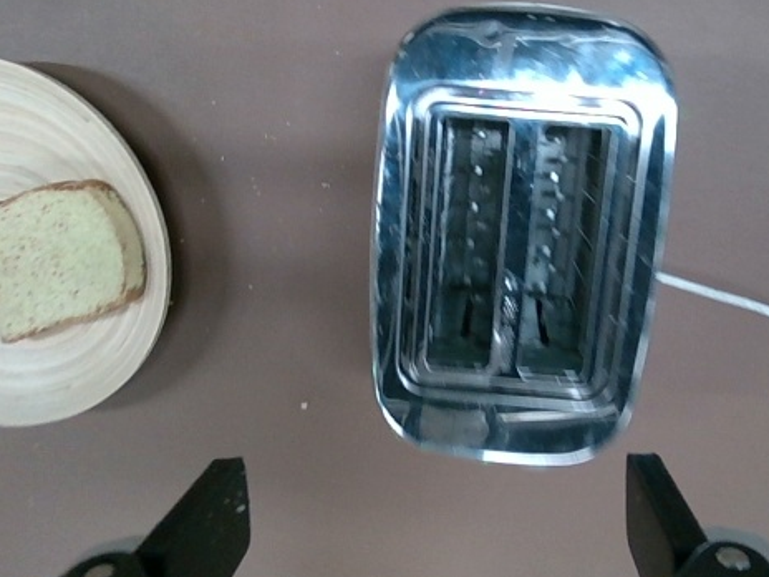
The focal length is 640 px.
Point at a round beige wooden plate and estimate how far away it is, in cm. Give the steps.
Pixel: (20, 131)
Opposite edges: (58, 83), (58, 418)
Apparent size = 418 - 83 = 335 px
Physical size ≈ 27.6 cm
Distance from the camera = focal length * physical size / apparent size = 640 * 27.6 / 335 = 52.7 cm
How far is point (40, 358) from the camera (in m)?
0.540
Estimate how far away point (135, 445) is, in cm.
57.5
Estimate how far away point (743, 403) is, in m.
0.540
